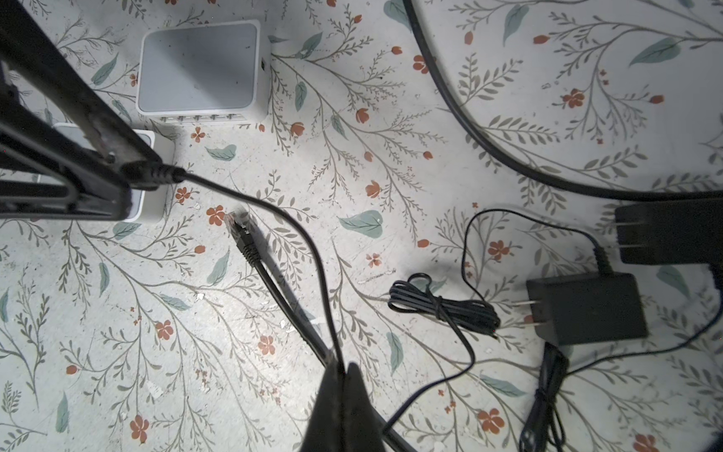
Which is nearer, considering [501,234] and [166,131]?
[501,234]

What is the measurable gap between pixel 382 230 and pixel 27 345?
1.060ft

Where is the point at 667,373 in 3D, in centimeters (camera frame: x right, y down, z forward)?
(19.0, 8.6, 19.2)

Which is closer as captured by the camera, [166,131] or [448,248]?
[448,248]

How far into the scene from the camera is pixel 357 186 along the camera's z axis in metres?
0.22

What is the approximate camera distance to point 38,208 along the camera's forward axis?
83mm

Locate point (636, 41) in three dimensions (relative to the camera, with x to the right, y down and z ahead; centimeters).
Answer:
(19.2, -12.1, 20.7)

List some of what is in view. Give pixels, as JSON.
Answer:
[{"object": "thin black cord", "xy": [287, 221]}, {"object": "thick black network cable", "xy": [257, 261]}]

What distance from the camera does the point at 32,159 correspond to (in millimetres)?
73

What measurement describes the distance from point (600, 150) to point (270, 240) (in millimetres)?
244

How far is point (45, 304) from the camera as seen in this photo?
0.23m

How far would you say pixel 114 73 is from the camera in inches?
9.61

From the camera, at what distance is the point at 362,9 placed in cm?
22.7

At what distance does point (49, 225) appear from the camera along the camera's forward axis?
237 mm

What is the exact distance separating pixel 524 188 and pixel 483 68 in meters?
0.09

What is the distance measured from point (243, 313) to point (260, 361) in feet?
0.12

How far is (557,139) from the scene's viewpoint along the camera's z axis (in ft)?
0.68

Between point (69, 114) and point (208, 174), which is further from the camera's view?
point (208, 174)
